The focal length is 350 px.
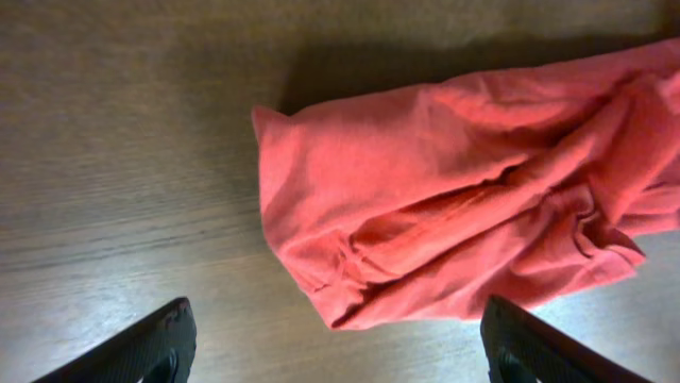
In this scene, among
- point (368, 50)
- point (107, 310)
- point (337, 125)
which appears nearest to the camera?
point (337, 125)

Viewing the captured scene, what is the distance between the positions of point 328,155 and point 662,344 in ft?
1.245

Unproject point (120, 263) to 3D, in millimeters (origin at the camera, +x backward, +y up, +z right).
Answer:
(-200, -41, -129)

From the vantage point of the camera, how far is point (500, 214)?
0.183 metres

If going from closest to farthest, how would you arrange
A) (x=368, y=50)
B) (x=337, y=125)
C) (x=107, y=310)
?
(x=337, y=125) → (x=368, y=50) → (x=107, y=310)

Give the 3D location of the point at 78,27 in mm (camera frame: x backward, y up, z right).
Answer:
(-155, 75, -120)

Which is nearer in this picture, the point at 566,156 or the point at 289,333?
the point at 566,156

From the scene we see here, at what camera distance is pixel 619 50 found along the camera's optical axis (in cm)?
20.5

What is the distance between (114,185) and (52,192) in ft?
0.099

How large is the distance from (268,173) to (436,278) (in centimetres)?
10.9

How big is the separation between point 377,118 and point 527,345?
112 millimetres

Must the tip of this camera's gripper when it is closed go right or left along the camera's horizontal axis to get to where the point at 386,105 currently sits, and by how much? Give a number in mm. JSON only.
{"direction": "right", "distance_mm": 22}

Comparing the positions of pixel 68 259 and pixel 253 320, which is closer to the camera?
pixel 68 259

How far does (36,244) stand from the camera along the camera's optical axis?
187 millimetres

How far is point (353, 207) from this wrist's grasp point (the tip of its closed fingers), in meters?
0.073

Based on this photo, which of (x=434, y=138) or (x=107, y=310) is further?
(x=107, y=310)

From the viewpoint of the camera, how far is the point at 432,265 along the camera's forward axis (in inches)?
7.60

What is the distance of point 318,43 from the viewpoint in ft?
0.574

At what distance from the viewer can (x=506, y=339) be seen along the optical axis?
8.2cm

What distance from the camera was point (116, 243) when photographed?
195mm

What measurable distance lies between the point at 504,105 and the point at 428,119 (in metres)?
0.042

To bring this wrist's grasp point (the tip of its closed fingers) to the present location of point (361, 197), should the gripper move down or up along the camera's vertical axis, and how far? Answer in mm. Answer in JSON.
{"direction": "up", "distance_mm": 31}

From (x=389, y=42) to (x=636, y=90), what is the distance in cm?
12.7

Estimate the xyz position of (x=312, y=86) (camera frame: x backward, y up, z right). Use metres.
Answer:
(-0.182, 0.056, -0.015)

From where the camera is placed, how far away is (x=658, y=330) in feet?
1.015

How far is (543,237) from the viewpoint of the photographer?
0.188 metres

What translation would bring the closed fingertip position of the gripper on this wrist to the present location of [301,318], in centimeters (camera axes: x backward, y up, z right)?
(-14.1, -5.3, -2.6)
